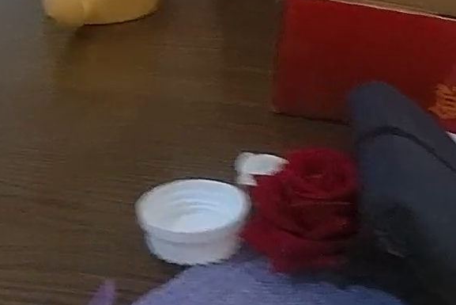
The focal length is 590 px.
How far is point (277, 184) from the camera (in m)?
0.23
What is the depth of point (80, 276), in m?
0.22
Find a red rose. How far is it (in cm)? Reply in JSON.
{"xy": [303, 223], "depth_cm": 21.4}
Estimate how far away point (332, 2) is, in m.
0.29
